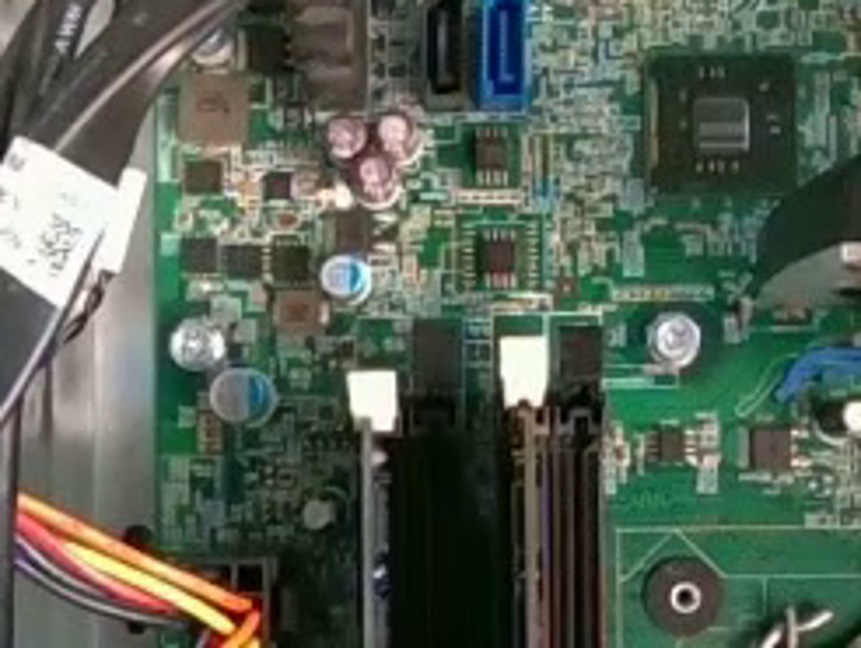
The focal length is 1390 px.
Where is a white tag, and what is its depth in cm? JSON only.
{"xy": [47, 211], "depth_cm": 13.9}
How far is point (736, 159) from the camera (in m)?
0.206
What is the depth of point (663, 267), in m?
0.207
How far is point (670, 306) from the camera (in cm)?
20.7
